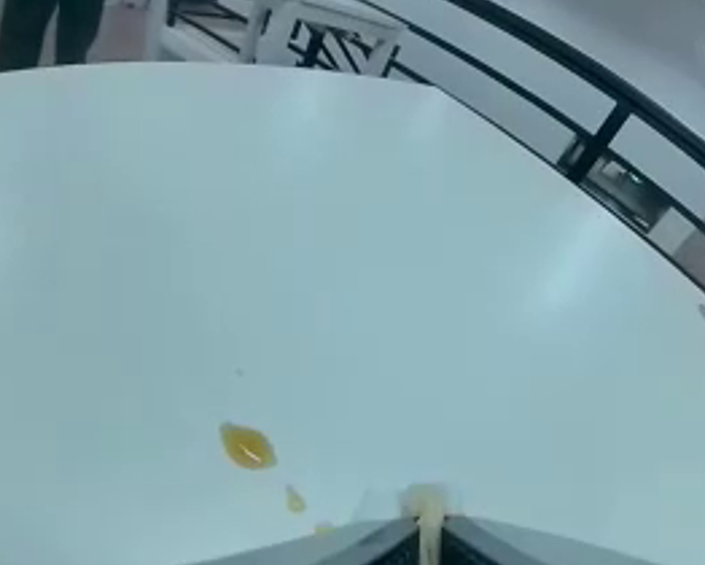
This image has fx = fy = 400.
Prompt: Camera distance of point (633,421) in centimeters? No need to be exact. Spell it out.
Response: seventeen centimetres

Prompt: Distance to point (176,41) exceeds distance to point (275,434) by how much in centimeters? No need to be exact. Spell it out.
Response: two hundred seven centimetres

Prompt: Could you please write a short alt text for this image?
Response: Amber liquid drops on a pale tabletop, seen from a gripper's camera, with a dark railing behind.

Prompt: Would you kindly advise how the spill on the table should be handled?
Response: Wipe it up gently with an absorbent cloth or sponge, taking care not to smear the liquid across the surface.

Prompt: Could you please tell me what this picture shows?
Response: A smooth, pale table with a few yellowish-brown drops of liquid on it is seen above the tips of a gripper, with a dark railing, a white piece of furniture and a person's dark-clothed legs in the background.

Prompt: Give me the range from the camera to the yellow drop near (248,447). (in centimeters) No need to be exact. Spell it out.
Response: eleven centimetres

Prompt: Need to know how much deeper point (294,248) is than point (308,332). (in centimeters) No need to be exact. Spell it out.
Response: three centimetres

